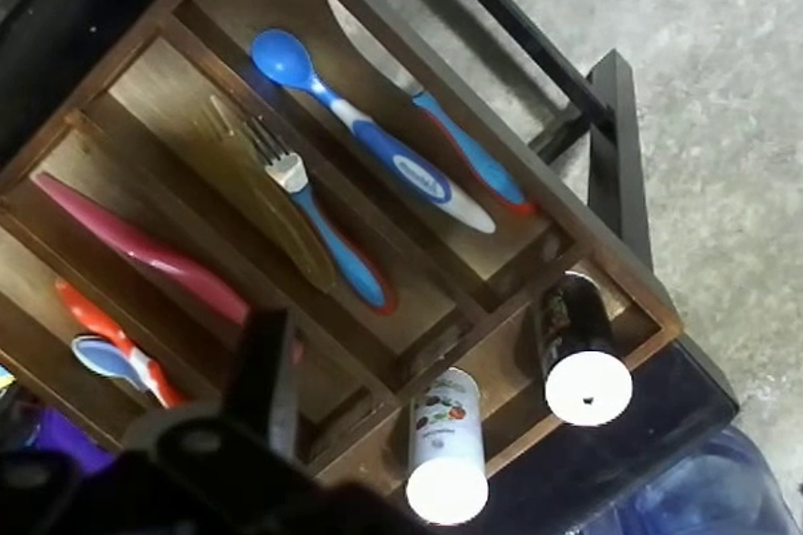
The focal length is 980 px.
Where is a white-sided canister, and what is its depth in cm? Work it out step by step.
Position in the image: (445, 445)
Edge pixels: (409, 446), (484, 446)
Apparent size = 484 - 409 = 75 px
Real size ~ 3.9 cm
Distance = focal length * real size / apparent size = 980 * 3.9 / 75 = 51.0 cm
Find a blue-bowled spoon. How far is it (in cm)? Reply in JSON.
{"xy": [417, 173], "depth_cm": 49.9}
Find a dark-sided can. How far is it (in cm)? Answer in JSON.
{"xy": [578, 352], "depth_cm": 46.8}
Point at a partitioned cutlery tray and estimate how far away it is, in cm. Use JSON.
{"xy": [510, 373], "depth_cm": 55.2}
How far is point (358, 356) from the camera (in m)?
0.540
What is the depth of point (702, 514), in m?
1.158
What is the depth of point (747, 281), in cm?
126.4
